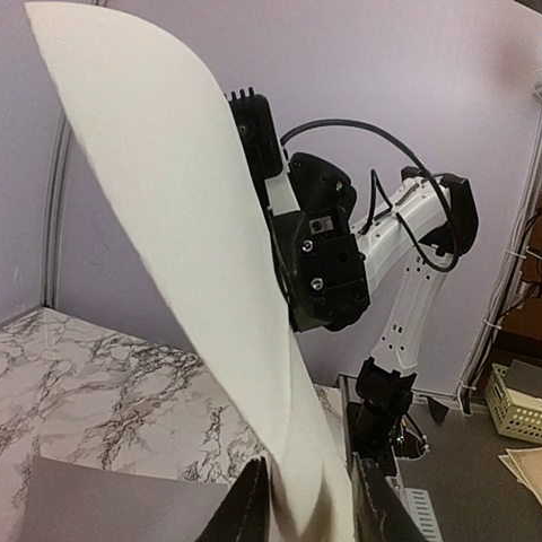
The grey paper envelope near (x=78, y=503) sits 0.364 m from the gripper's fingertips.
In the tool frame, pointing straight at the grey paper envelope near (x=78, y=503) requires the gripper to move down.
